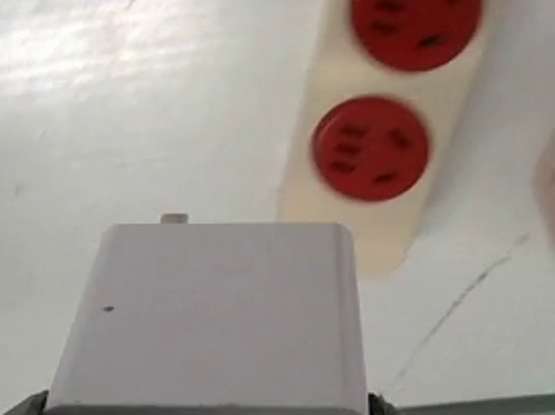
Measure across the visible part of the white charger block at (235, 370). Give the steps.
True size ≈ 5.2 cm
Edge pixels: (57, 370), (362, 370)
Size in pixels = 362 − 57 = 305 px
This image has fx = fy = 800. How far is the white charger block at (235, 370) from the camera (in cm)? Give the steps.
Distance = focal length × true size ÷ size in pixels = 800 × 5.2 ÷ 305 = 13.6 cm
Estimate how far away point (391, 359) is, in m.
0.344
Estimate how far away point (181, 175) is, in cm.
29.8
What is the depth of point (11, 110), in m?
0.288
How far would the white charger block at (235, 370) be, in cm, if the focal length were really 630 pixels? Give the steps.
Distance = focal length × true size ÷ size in pixels = 630 × 5.2 ÷ 305 = 10.7 cm
